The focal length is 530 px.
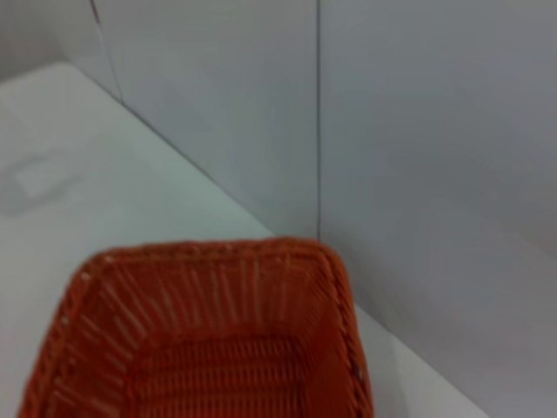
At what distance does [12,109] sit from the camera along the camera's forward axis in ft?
2.549

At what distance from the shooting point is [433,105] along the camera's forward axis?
0.298 m

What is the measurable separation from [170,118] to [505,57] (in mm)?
456

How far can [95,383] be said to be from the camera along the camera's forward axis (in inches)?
16.34

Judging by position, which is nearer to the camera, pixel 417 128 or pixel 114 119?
pixel 417 128

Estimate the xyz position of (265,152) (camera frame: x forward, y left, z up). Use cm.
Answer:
(48.3, 1.7, 5.3)

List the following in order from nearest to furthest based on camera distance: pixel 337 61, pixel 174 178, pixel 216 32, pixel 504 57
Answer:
pixel 504 57 < pixel 337 61 < pixel 216 32 < pixel 174 178

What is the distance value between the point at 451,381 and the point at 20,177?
544mm

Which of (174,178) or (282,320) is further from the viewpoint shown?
(174,178)

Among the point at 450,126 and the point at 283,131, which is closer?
the point at 450,126

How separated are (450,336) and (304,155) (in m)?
0.181

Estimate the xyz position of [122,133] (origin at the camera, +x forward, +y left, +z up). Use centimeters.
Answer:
(71.2, 21.8, 10.3)

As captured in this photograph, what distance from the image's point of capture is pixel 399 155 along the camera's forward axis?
34.1 cm

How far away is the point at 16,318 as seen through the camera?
19.72 inches

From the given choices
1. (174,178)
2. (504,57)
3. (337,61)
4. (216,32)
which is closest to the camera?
(504,57)

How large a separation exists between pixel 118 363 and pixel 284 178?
0.213 meters

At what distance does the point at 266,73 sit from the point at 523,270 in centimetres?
23.4

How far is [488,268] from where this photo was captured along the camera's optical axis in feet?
1.085

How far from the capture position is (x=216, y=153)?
22.75 inches

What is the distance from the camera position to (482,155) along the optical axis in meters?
0.288

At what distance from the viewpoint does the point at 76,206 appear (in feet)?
2.004

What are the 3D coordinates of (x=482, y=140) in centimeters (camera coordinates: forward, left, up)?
(28.4, -10.6, 3.7)

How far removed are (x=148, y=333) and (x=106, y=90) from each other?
444 millimetres
